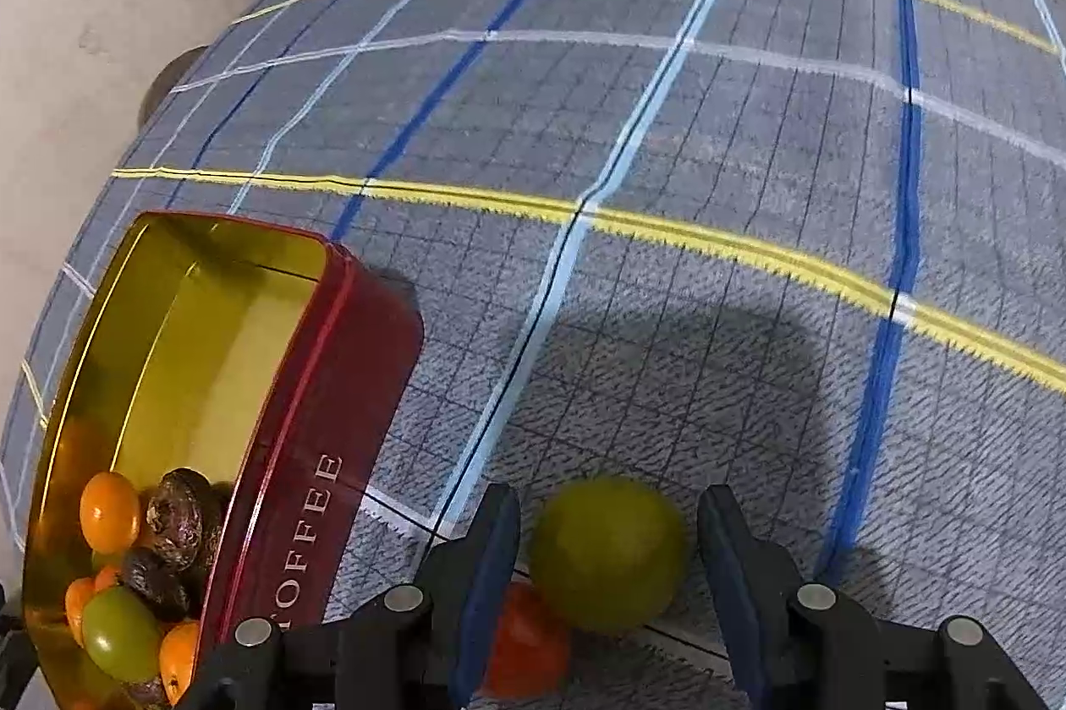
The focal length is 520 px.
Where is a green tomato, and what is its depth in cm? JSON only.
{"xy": [607, 548], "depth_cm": 10.3}
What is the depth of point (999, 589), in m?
0.103
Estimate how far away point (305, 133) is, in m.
0.232
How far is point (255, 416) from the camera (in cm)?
17.0
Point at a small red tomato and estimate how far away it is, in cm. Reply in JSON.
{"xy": [532, 643], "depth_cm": 10.5}
